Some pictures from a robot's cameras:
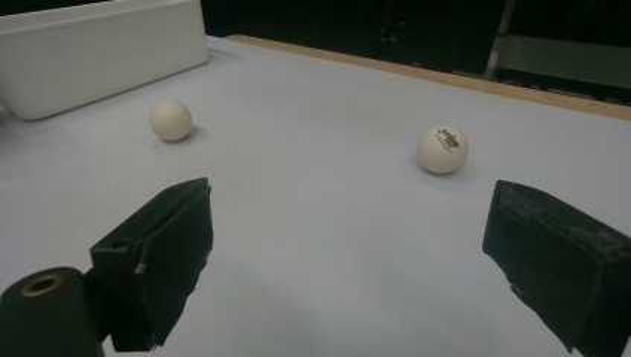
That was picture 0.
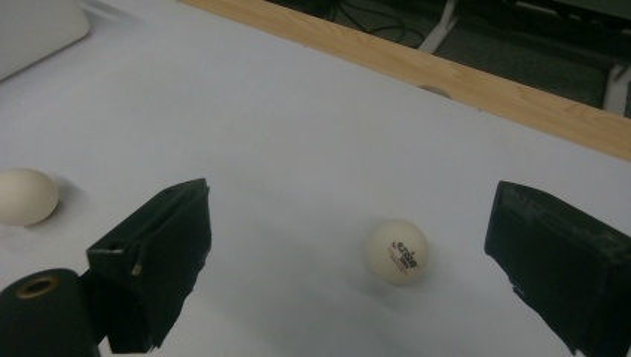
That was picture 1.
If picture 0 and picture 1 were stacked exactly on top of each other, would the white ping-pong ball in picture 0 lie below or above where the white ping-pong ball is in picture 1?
Above

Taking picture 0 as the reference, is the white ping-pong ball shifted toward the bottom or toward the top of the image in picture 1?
Toward the bottom

